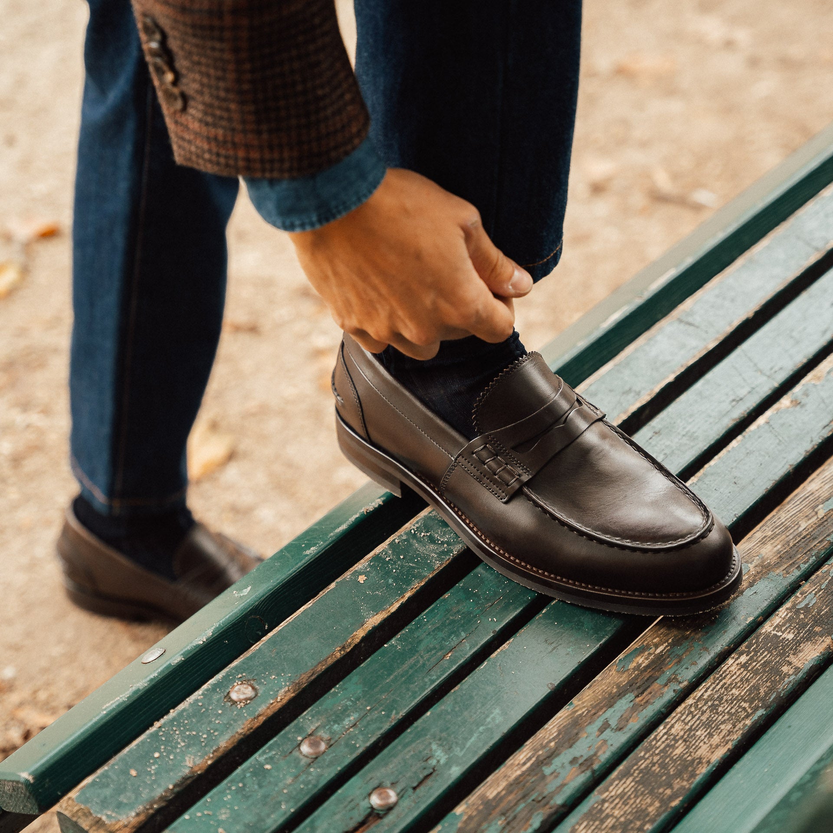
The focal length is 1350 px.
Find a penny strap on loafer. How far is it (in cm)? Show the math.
Location: (526, 443)
Endpoints: (443, 485), (593, 405)
Size in the image = √((593 − 443)² + (485 − 405)²) = 170 px
Real size ≈ 11.1 cm
Depth = focal length × real size / size in the image = 1350 × 11.1 / 170 = 88.1 cm
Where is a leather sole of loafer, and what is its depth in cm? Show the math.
Location: (522, 576)
Endpoints: (339, 443), (709, 610)
Size in the image = √((709 − 339)² + (610 − 443)²) = 406 px
Real size ≈ 26.5 cm
Depth = focal length × real size / size in the image = 1350 × 26.5 / 406 = 88.1 cm
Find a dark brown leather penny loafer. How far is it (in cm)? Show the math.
Location: (542, 489)
Endpoints: (332, 382), (736, 585)
Size in the image = √((736 − 332)² + (585 − 382)²) = 452 px
Real size ≈ 29.3 cm
Depth = focal length × real size / size in the image = 1350 × 29.3 / 452 = 87.5 cm
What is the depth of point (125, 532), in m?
1.169
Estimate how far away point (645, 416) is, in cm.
102.1
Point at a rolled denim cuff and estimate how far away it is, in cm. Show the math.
Location: (319, 191)
Endpoints: (257, 211), (385, 168)
Size in the image = √((385 − 257)² + (211 − 168)²) = 135 px
Real size ≈ 7.2 cm
Depth = focal length × real size / size in the image = 1350 × 7.2 / 135 = 72.0 cm
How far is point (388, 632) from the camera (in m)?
0.895
